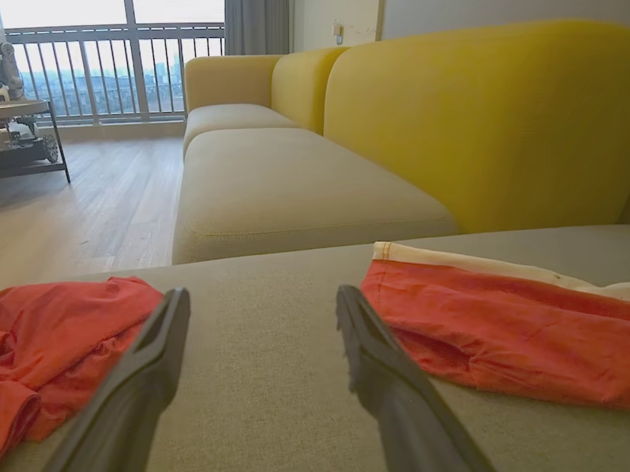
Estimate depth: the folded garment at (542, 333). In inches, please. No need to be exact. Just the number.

12

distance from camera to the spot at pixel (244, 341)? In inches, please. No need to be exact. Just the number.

12

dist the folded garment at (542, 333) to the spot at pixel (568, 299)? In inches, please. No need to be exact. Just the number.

3

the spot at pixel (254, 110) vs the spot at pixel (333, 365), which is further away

spot at pixel (254, 110)

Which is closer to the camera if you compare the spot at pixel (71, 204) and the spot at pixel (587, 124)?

spot at pixel (587, 124)

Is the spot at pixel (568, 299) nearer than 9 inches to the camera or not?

no

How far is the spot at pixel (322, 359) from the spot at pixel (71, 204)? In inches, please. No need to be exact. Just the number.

75

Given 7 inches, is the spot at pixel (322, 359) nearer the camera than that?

no

